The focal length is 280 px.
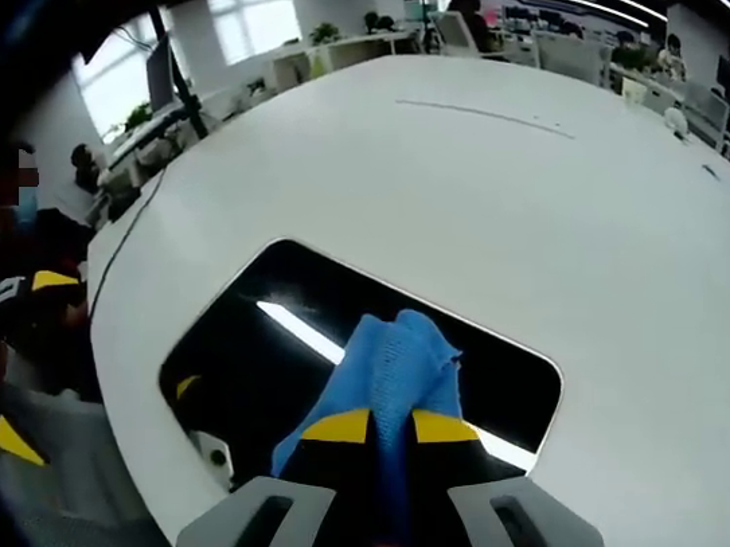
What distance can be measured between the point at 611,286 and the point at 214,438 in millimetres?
277

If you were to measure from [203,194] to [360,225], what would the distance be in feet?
0.86

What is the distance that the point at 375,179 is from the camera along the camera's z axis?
266mm

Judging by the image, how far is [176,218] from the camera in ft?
1.05

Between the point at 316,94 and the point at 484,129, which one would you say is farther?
the point at 316,94

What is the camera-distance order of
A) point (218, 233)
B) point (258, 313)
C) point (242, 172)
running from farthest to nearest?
point (242, 172), point (218, 233), point (258, 313)

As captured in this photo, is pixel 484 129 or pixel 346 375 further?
pixel 484 129

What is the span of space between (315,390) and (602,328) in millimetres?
177

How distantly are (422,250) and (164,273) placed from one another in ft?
0.85

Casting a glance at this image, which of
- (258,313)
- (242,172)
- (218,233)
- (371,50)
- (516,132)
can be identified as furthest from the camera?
(371,50)

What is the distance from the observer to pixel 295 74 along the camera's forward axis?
3560 mm

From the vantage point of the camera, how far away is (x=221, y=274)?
0.732ft

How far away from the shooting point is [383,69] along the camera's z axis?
69.9cm

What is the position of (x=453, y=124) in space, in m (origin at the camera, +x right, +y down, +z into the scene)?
(0.116, -0.202, 0.331)

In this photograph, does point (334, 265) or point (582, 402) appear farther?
point (334, 265)

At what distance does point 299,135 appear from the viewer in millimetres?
399

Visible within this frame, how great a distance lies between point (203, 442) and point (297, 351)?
0.09m

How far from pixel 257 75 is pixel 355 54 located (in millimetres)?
1760

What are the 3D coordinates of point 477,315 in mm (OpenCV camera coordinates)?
(66, 24, 155)

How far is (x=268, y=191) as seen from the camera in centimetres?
29.6

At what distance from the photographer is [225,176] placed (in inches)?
14.24

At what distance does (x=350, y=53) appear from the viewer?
2.96 metres

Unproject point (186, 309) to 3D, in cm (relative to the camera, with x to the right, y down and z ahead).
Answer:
(-15.3, 2.9, 20.7)
